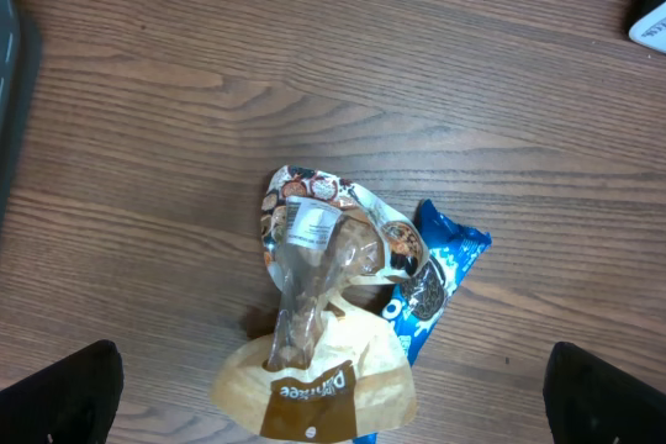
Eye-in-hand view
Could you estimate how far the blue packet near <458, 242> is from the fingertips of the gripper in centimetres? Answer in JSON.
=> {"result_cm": 22.7}
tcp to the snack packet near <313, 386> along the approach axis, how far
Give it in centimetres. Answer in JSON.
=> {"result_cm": 13.8}
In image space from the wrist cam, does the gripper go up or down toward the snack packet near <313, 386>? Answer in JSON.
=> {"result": "down"}
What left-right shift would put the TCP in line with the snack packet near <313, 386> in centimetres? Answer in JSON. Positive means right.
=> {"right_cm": -0.9}
